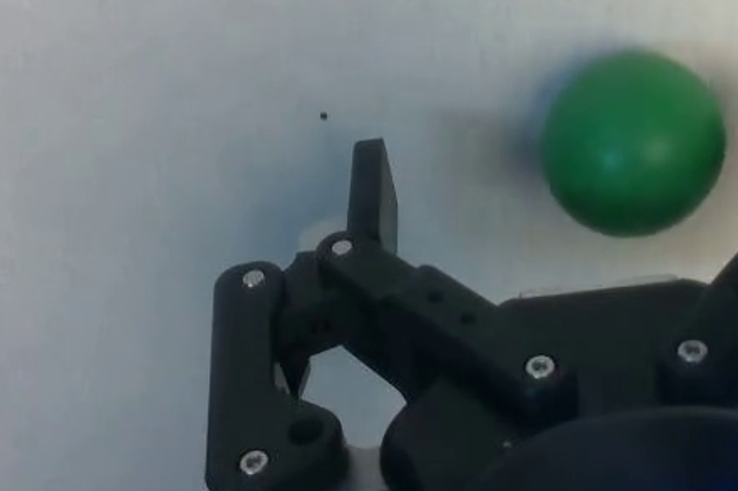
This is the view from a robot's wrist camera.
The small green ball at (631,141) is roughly 4.4 cm across.
